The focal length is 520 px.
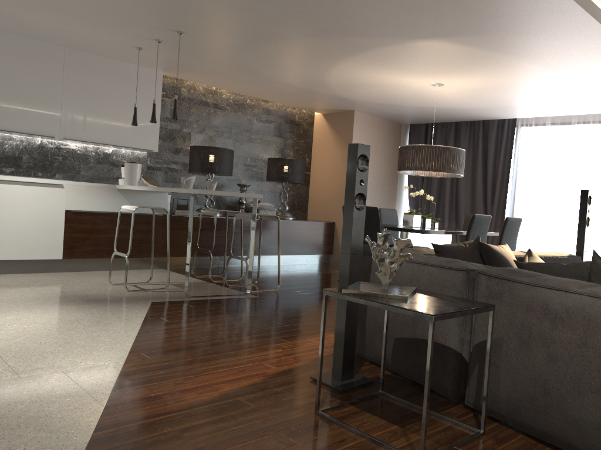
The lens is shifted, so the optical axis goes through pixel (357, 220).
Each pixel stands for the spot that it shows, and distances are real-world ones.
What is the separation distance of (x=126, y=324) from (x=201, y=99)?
4.54m

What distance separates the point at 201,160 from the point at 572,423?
5.93 metres

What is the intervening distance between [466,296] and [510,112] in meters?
5.63

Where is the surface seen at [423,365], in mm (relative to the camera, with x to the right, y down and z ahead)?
(343, 757, 2683)

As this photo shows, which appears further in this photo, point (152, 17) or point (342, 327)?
point (152, 17)

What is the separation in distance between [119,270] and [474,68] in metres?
4.61

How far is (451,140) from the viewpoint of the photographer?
8.84 m

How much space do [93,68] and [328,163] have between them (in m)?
3.77

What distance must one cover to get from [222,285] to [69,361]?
2.79 m

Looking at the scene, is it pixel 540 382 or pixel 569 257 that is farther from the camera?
pixel 569 257

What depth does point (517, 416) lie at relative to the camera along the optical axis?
2.22m

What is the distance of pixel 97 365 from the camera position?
2729 millimetres

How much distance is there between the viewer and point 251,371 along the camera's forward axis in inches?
111

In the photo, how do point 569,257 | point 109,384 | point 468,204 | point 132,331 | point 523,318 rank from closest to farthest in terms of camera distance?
point 523,318 < point 109,384 < point 132,331 < point 569,257 < point 468,204

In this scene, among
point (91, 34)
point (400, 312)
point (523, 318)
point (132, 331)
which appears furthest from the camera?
point (91, 34)

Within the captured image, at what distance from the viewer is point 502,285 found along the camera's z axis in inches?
92.4

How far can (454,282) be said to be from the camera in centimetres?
257

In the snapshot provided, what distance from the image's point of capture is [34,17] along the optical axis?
4856mm

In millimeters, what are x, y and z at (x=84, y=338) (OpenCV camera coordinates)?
(-1688, 737, 3190)

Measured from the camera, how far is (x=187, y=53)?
5.69 m

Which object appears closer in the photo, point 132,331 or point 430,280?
point 430,280

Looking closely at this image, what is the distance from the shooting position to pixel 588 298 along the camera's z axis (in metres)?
2.02

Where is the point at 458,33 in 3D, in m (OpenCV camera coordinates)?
(0.87, -1.61, 4.43)
